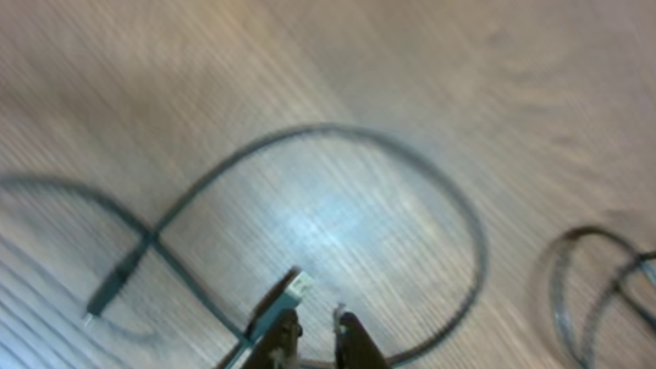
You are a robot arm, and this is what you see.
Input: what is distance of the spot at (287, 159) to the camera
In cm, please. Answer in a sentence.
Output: I'd estimate 23.2 cm.
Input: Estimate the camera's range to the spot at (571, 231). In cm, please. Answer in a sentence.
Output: It's about 29.0 cm away.
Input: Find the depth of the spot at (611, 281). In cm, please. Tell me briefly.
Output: Somewhere near 30.0 cm.
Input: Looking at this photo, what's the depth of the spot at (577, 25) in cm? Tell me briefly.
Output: Depth: 29.3 cm.
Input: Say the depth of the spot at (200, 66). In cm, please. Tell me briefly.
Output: 21.9 cm from the camera.
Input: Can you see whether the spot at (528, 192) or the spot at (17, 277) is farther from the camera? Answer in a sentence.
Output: It's the spot at (528, 192).
